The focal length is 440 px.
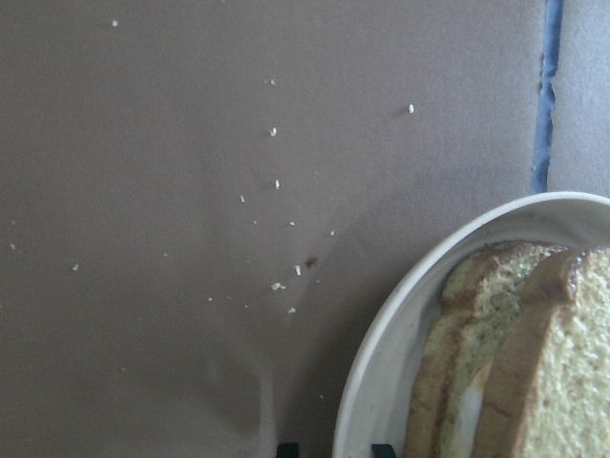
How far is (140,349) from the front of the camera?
0.151m

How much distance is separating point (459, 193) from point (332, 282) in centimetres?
6.9

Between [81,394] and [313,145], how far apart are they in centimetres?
11.7

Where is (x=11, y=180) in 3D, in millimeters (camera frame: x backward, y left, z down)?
(-136, 91, -16)

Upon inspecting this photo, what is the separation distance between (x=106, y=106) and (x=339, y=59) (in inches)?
3.39

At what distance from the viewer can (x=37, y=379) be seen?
141 mm

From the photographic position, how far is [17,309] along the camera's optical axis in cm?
13.8

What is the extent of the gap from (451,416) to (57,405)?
5.22 inches

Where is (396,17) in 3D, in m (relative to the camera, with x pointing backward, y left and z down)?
(-0.177, -0.036, -0.086)

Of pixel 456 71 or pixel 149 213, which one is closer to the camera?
pixel 149 213

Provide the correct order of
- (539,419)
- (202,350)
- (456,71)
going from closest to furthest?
1. (539,419)
2. (202,350)
3. (456,71)

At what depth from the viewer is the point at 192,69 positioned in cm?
15.3

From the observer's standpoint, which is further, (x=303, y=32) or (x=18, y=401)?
(x=303, y=32)

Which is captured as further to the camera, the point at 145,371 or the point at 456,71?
the point at 456,71

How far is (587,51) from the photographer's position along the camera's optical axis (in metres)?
0.212

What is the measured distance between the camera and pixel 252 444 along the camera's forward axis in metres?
0.165

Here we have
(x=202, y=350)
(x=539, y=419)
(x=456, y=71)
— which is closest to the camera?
(x=539, y=419)

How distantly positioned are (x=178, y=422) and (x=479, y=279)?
12.1cm

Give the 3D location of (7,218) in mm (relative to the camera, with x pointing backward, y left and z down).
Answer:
(-136, 92, -4)

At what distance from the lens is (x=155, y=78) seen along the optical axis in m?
0.149

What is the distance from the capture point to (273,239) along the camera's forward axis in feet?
0.540

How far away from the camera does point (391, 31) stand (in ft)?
0.581
